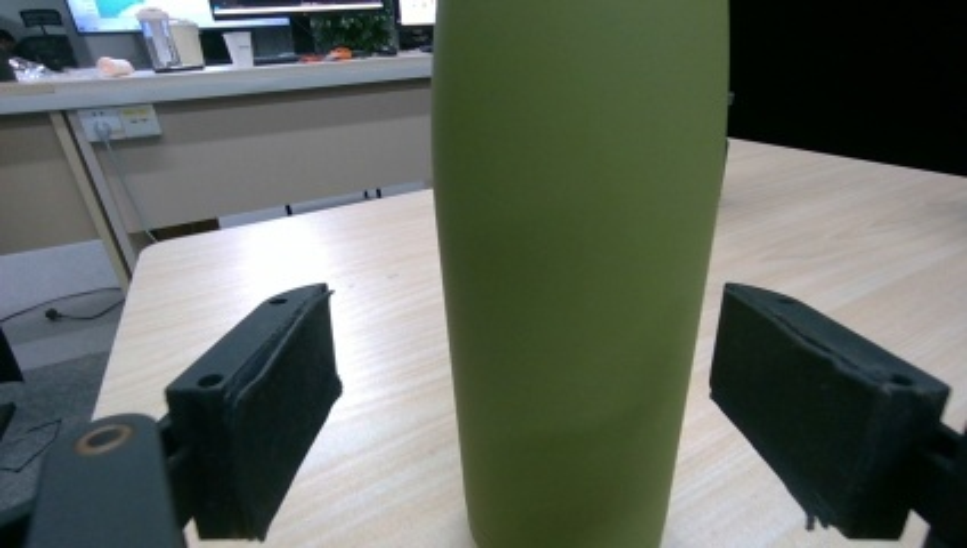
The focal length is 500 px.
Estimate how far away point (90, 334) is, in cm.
160.8
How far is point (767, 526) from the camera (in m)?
0.18
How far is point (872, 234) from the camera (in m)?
0.42
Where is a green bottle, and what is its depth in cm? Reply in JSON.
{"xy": [582, 85], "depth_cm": 8.9}
